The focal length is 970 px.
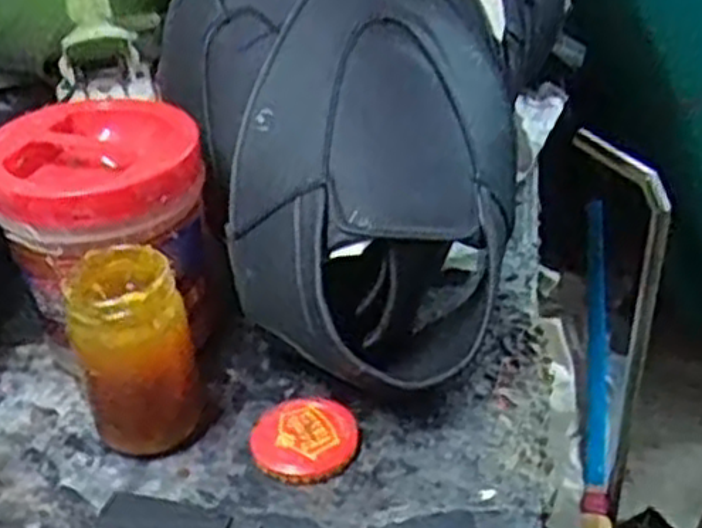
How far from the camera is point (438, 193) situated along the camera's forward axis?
1.804ft

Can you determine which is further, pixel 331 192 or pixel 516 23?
pixel 516 23

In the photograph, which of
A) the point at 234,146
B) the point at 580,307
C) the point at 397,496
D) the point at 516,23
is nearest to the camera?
the point at 397,496

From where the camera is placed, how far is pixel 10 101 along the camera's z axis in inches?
36.79

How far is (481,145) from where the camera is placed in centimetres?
57.4

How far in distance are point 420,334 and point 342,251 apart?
0.10 m

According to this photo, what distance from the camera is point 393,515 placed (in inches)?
19.63

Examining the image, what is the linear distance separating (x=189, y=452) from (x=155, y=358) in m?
0.06

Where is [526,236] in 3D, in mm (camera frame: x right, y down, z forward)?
(127, -20, 704)

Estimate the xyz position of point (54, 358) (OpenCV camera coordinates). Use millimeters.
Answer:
(-187, 60, 615)

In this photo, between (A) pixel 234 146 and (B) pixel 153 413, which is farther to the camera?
(A) pixel 234 146

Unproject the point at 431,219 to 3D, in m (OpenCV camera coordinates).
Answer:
(0.045, -0.025, 0.542)

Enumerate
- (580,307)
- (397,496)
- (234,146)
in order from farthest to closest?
(580,307)
(234,146)
(397,496)

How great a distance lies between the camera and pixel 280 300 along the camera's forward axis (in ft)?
1.78

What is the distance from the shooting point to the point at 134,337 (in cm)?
49.5

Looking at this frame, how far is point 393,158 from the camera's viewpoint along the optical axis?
21.44 inches

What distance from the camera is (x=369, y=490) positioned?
51.4 centimetres

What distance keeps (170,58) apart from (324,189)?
15.8 cm

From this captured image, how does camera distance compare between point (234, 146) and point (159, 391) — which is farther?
point (234, 146)

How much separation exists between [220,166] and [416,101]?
124 mm

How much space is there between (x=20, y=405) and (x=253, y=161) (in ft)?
0.67

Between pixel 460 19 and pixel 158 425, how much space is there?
12.08 inches

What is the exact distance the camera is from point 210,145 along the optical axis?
1.960ft
